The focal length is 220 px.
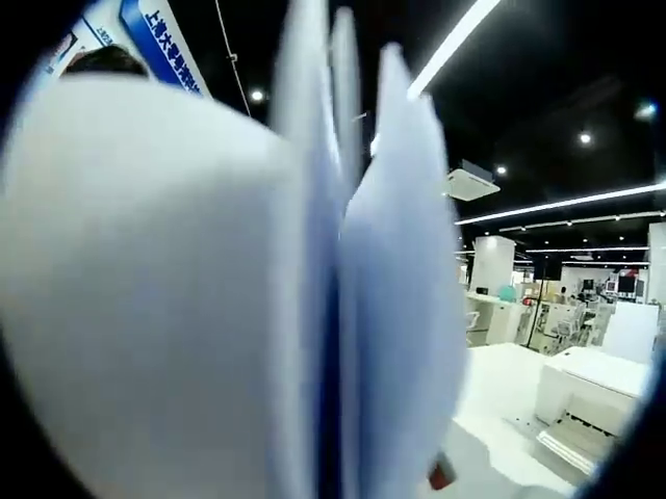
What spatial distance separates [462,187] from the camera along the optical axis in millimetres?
2951

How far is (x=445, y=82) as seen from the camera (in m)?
1.463

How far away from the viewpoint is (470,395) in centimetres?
37.6

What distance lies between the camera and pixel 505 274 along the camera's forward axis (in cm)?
430.7

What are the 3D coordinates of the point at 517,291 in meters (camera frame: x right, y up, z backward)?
(3.665, -0.773, -3.116)

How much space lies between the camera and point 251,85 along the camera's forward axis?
199.7cm

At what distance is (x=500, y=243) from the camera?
14.782 ft

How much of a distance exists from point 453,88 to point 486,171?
5.251ft

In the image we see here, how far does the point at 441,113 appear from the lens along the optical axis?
6.431 feet

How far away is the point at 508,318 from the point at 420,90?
325.0 cm

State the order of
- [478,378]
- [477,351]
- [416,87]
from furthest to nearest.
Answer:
[416,87]
[477,351]
[478,378]

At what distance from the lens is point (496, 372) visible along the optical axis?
1.568 feet

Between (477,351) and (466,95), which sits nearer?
(477,351)

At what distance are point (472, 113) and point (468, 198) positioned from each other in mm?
1817

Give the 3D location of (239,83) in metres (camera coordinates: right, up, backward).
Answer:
(-1.109, 2.033, -1.867)

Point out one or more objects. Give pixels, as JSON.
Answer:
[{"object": "paper", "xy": [208, 312]}, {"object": "white bench", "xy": [500, 390]}]

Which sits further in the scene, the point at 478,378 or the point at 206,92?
the point at 206,92

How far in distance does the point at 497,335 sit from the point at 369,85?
385.6 centimetres
